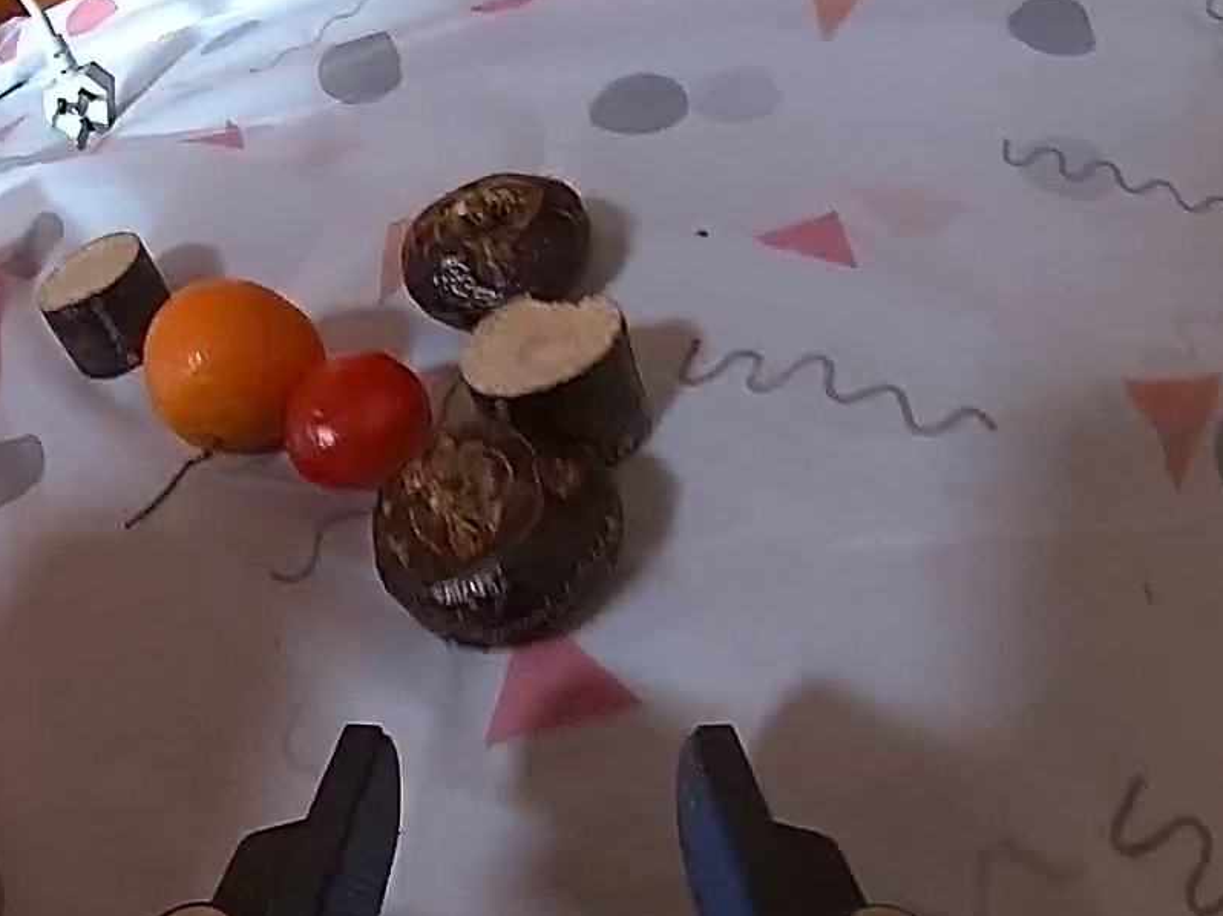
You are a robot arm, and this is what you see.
Moving sideways at a steady speed, the orange at (x=229, y=359) would exit the picture slowest by heading which way, right or left? Answer in JSON.
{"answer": "right"}
Which direction, left or right, must x grow across the image so that the dark brown round fruit at (x=492, y=241) gets a smaller x than the orange at (x=229, y=359)? Answer in JSON.
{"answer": "left"}
To slide the patterned cloth at (x=1208, y=337) toward the centre of the photo, which side of it should you push on, right or left? Answer in JSON.
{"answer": "right"}
